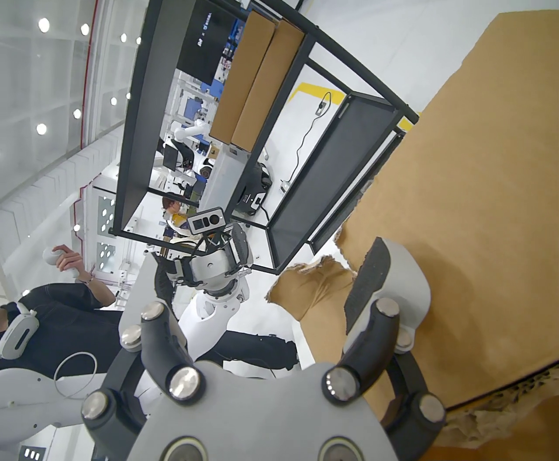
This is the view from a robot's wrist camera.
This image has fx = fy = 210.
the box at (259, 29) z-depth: 18.9 inches
